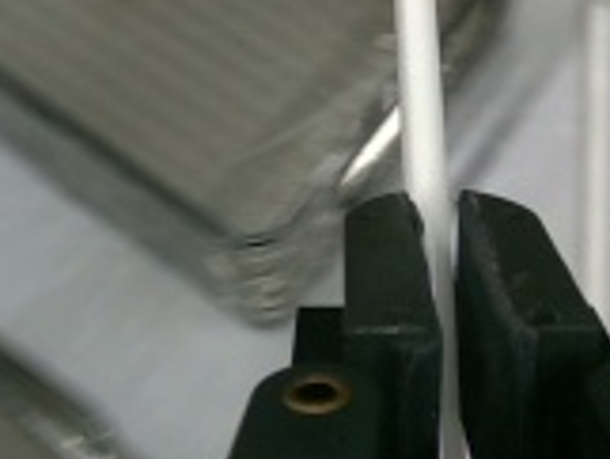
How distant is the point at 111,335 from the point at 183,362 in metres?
0.024

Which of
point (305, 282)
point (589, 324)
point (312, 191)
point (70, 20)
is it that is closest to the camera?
point (589, 324)

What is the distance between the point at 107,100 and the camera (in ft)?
0.955

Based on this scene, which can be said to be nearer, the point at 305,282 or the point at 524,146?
the point at 305,282

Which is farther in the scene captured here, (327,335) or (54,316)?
(54,316)

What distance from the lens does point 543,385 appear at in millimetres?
74

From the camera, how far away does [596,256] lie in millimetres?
265

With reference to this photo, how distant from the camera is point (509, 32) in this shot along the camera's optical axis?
0.300 metres

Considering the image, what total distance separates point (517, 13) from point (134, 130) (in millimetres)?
147

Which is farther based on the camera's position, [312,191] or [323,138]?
[323,138]

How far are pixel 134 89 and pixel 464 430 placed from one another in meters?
0.226

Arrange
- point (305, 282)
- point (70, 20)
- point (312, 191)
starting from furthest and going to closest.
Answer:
point (70, 20)
point (305, 282)
point (312, 191)

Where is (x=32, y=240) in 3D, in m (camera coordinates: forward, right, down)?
(0.273, -0.088, 0.003)

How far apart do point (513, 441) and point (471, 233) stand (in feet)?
0.087

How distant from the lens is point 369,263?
3.51 inches

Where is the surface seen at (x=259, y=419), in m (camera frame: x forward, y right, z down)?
(0.069, -0.004, 0.016)

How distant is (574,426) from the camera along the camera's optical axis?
0.241 ft

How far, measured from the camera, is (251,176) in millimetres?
279

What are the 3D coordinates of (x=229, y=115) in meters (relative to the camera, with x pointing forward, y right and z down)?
(0.288, -0.026, -0.040)

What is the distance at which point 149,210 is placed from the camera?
0.720ft

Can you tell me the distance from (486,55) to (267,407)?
240 millimetres

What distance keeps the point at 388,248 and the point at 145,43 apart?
0.230m

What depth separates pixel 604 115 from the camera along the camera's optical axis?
0.286m
